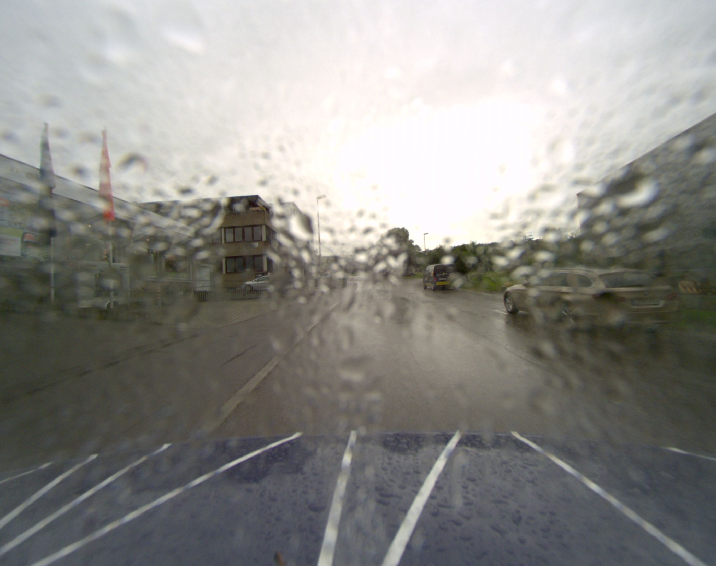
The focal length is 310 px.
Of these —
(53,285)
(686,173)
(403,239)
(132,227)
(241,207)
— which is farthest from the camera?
(403,239)

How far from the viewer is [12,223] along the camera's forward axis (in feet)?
38.1

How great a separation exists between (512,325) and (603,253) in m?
24.3

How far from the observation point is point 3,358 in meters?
6.05

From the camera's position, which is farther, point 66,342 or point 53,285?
point 53,285

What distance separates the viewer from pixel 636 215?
23099 mm

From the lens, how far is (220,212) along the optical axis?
3377cm

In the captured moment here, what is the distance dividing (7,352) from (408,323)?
9402mm

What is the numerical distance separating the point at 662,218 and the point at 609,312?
2145 cm

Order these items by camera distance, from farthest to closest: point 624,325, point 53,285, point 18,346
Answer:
point 53,285 > point 18,346 > point 624,325

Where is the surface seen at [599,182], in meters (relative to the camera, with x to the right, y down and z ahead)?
(21.00, -8.80, 27.26)

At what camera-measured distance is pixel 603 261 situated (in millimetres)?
29948

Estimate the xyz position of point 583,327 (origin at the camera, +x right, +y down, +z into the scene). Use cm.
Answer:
(505, 99, 710)

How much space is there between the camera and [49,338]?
7.59 metres

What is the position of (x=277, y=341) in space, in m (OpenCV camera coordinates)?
(-2.07, 1.47, 7.93)

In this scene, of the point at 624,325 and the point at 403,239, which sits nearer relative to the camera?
the point at 624,325

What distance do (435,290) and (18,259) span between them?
68.9ft

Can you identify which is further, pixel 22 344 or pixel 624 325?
pixel 22 344

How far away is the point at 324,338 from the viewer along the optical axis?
8.33 m

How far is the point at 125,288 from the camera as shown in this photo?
14313 mm

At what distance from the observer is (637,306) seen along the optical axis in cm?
637

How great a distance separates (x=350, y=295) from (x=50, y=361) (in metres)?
17.5

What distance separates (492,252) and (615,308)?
71.8 feet
